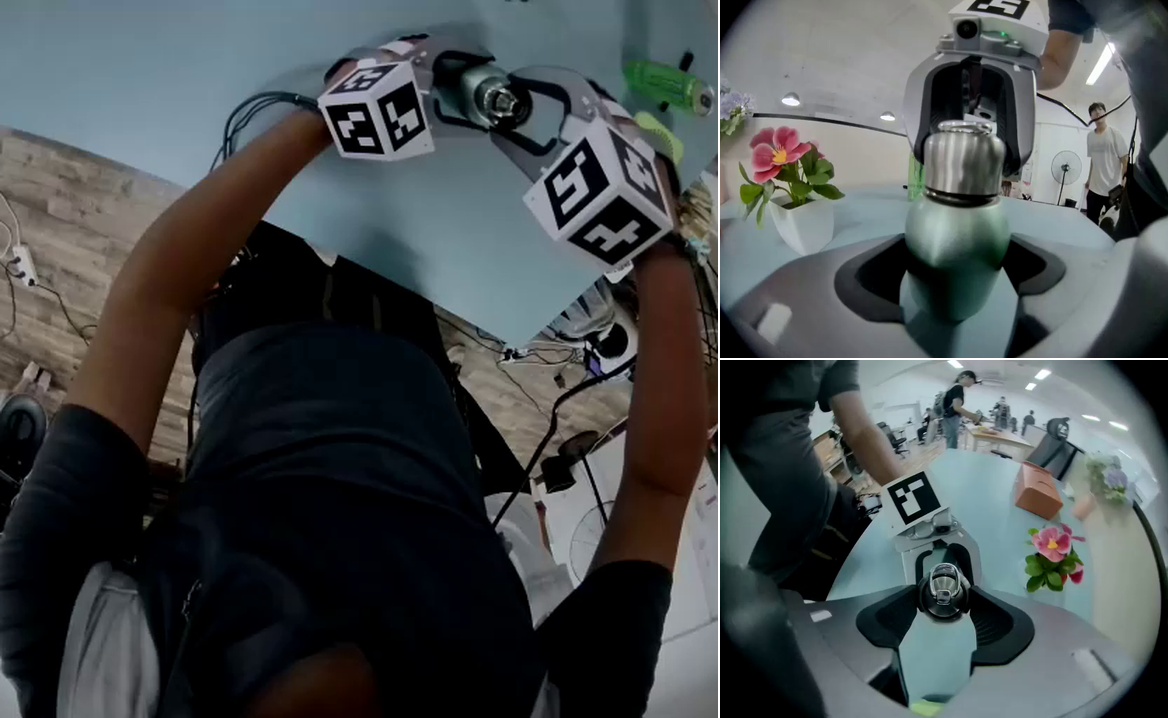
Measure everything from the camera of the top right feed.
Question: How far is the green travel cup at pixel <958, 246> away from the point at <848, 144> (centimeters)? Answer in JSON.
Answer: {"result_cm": 54.2}

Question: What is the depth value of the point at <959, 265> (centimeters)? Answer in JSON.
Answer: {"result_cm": 7.2}

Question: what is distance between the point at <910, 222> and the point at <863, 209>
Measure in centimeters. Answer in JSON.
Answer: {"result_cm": 21.6}

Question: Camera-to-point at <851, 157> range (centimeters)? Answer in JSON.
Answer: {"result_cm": 41.9}

